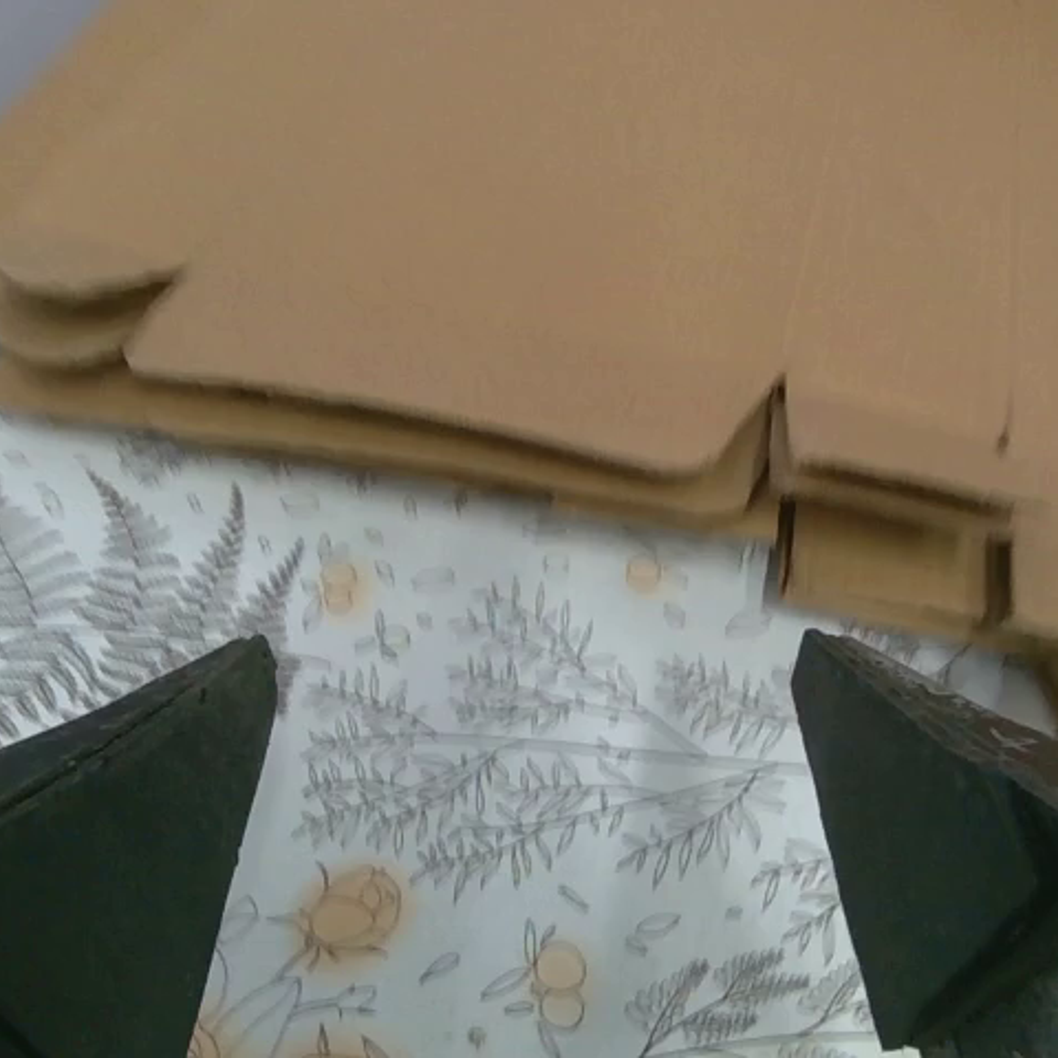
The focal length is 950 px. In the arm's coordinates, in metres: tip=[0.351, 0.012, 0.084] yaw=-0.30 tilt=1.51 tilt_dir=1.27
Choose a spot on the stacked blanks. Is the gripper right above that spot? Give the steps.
Stacked blanks: pixel (598, 221)
Spot straight below the gripper: (538, 820)
Error right in the picture ~ 0.019 m
Error up in the picture ~ 0.180 m
Picture right, in the arm's axes = (cos(yaw), sin(yaw)) = (cos(-0.30), sin(-0.30)) = (0.955, -0.296)
Picture up, in the arm's axes = (-sin(yaw), cos(yaw)) = (0.296, 0.955)
Move = error right * picture right + error up * picture up = 0.019 * (0.955, -0.296) + 0.180 * (0.296, 0.955) = (0.071, 0.166) m
New position = tip + move = (0.351, 0.012) + (0.071, 0.166) = (0.422, 0.178) m
Length of the move = sqrt(0.071**2 + 0.166**2) = 0.181 m
Lined up (within 0.02 m)? 0.181 >= 0.02, so no
